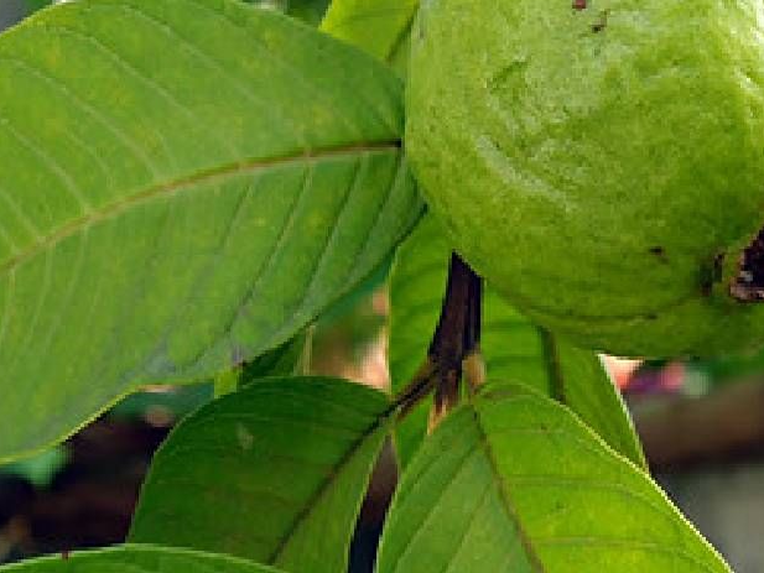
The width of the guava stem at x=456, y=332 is 0.6 cm.
